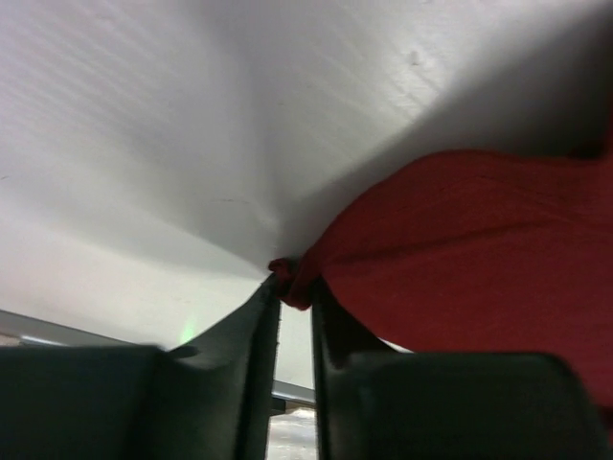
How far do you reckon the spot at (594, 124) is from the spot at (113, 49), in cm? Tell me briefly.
Best guess: 10.4 cm.
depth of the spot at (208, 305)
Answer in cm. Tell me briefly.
17.0 cm.
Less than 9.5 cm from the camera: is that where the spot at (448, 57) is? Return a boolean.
True
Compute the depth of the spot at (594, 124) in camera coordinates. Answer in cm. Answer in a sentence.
Its depth is about 8.4 cm.
